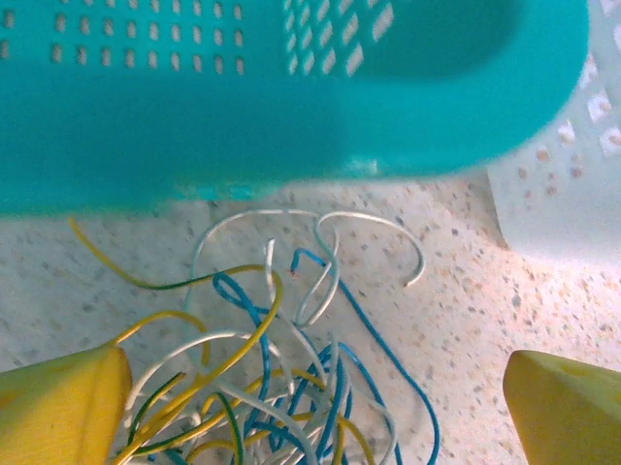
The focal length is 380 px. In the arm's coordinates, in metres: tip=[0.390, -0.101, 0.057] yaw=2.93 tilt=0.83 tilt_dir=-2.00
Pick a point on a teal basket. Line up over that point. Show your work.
Teal basket: at (139, 102)
Spot straight below the gripper: (288, 368)
Error right in the image ≈ -0.034 m
Error up in the image ≈ 0.028 m
Image right, in the arm's axes = (cos(yaw), sin(yaw)) = (cos(2.93), sin(2.93)) = (-0.978, 0.210)
Image up, in the arm's axes = (-sin(yaw), cos(yaw)) = (-0.210, -0.978)
Move = error right · image right + error up · image up = -0.034 · (-0.978, 0.210) + 0.028 · (-0.210, -0.978) = (0.027, -0.035) m
Target = tip + move = (0.390, -0.101) + (0.027, -0.035) = (0.417, -0.136) m
Distance to move = √(0.027² + (-0.035)²) = 0.044 m
Lined up to begin with (within 0.02 m)? 0.044 ≥ 0.02, so no
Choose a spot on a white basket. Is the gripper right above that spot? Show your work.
White basket: at (557, 186)
Spot straight below the gripper: (288, 368)
Error right in the image ≈ 0.077 m
Error up in the image ≈ 0.054 m
Image right, in the arm's axes = (cos(yaw), sin(yaw)) = (cos(2.93), sin(2.93)) = (-0.978, 0.210)
Image up, in the arm's axes = (-sin(yaw), cos(yaw)) = (-0.210, -0.978)
Move = error right · image right + error up · image up = 0.077 · (-0.978, 0.210) + 0.054 · (-0.210, -0.978) = (-0.087, -0.037) m
Target = tip + move = (0.390, -0.101) + (-0.087, -0.037) = (0.303, -0.138) m
Distance to move = √((-0.087)² + (-0.037)²) = 0.095 m
Lined up (within 0.02 m)? 0.095 ≥ 0.02, so no
